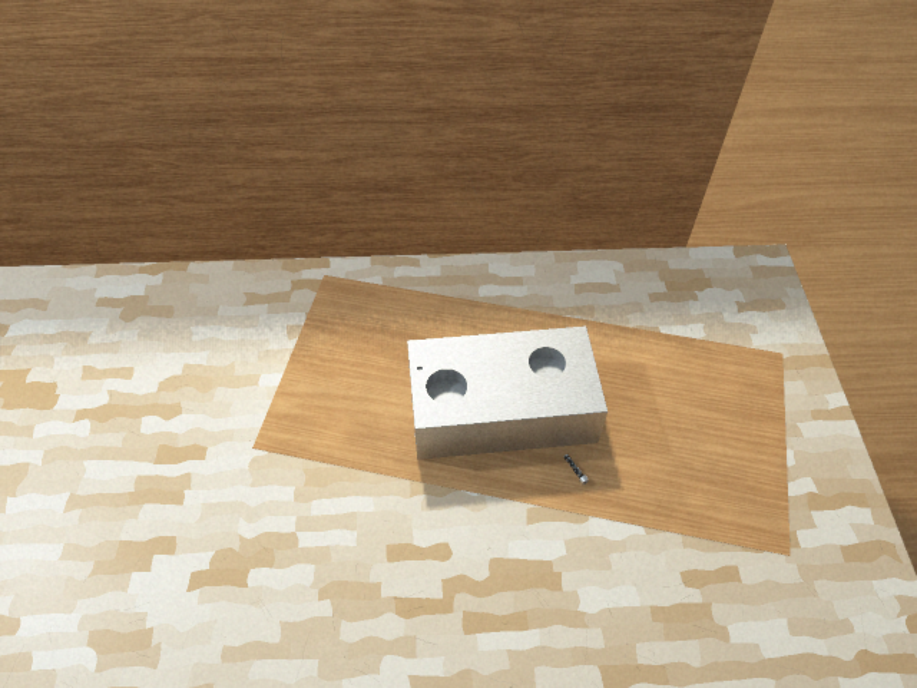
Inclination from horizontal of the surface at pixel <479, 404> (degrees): 0
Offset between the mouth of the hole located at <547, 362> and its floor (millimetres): 18
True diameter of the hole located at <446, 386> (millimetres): 42
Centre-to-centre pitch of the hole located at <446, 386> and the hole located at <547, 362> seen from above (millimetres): 107
